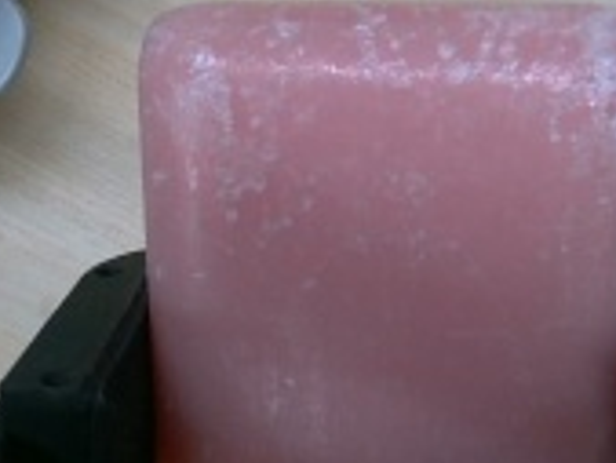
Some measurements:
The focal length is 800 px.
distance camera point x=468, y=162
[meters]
It's 0.075 meters away.

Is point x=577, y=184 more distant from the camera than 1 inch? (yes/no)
yes

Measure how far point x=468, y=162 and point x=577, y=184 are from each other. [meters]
I'd say 0.011 meters.

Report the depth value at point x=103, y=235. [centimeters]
Approximately 20.5 centimeters.

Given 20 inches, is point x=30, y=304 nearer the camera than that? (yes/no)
yes

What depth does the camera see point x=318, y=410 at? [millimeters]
Somewhere near 81 millimeters.

